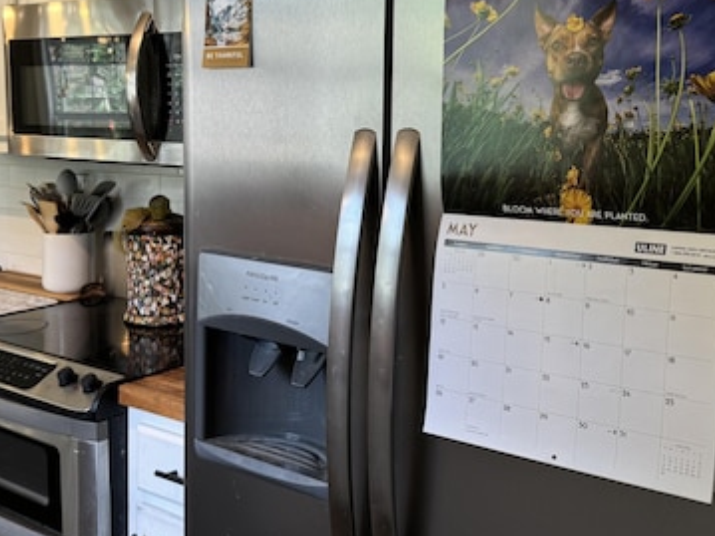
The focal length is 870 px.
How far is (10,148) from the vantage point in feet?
8.21

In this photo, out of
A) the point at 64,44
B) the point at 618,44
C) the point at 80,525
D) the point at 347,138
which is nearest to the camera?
the point at 618,44

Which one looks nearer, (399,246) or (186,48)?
(399,246)

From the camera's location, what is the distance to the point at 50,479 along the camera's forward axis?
1.92 m

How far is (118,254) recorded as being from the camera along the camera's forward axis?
2782 millimetres

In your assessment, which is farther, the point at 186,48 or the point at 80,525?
the point at 80,525

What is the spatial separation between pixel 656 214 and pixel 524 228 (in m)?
0.16

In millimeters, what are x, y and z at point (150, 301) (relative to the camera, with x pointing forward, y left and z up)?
(2323, 555, -88)

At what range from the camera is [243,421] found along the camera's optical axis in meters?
1.50

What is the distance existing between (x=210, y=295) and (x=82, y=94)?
110cm

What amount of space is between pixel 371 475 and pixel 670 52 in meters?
0.67

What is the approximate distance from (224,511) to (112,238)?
1.52 metres

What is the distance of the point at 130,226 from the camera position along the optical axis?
2.37m

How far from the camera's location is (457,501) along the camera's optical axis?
120cm

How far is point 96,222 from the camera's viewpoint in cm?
279

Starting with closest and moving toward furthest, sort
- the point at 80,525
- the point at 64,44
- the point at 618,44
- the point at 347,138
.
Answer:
the point at 618,44 < the point at 347,138 < the point at 80,525 < the point at 64,44

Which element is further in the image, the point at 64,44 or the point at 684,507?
the point at 64,44

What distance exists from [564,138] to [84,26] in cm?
160

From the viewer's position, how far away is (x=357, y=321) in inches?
47.6

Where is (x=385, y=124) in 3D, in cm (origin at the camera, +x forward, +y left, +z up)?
(119, -4, 20)

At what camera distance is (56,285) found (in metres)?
2.74

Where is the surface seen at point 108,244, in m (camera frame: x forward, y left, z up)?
(2.81, 0.81, 0.08)

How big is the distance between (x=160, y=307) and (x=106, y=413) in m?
0.51
